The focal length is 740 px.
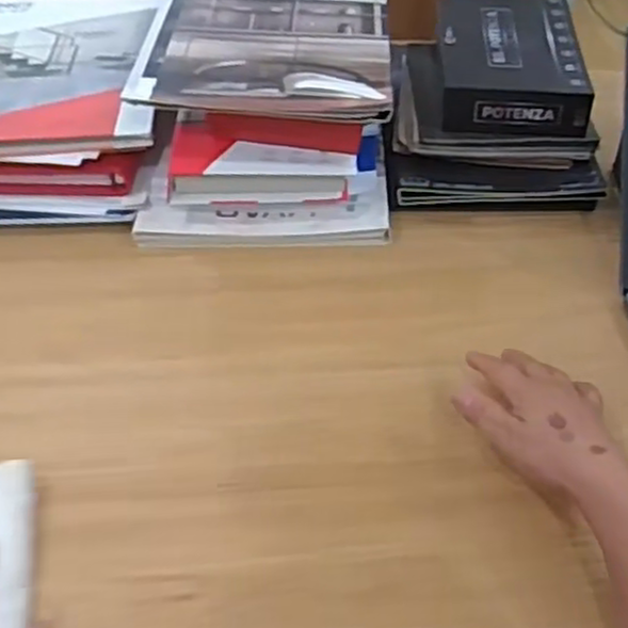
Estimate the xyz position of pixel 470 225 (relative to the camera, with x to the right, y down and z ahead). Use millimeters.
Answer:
(160, -89, 729)

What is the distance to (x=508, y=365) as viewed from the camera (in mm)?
530

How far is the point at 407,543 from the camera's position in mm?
495

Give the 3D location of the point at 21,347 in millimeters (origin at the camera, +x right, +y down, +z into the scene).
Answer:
(-225, 28, 649)

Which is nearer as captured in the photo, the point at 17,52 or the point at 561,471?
the point at 561,471

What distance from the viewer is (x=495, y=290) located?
679 mm

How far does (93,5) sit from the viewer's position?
874 mm

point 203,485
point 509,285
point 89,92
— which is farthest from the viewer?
point 89,92

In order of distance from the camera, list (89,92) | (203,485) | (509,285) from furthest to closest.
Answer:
(89,92), (509,285), (203,485)

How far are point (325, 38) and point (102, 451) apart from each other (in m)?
0.42

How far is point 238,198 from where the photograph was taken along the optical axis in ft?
2.29

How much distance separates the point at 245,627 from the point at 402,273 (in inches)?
13.94

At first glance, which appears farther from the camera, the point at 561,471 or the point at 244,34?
the point at 244,34

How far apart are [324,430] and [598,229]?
13.41 inches

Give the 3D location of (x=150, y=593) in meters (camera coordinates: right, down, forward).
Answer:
(-0.096, 0.174, 0.482)

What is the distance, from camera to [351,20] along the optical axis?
74.1cm

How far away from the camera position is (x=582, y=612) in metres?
0.45

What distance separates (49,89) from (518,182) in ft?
1.47

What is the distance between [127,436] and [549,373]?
309mm

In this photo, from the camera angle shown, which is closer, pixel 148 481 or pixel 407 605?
pixel 407 605

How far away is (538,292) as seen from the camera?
663 millimetres

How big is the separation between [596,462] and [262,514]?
22.5cm

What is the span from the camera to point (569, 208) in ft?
2.39
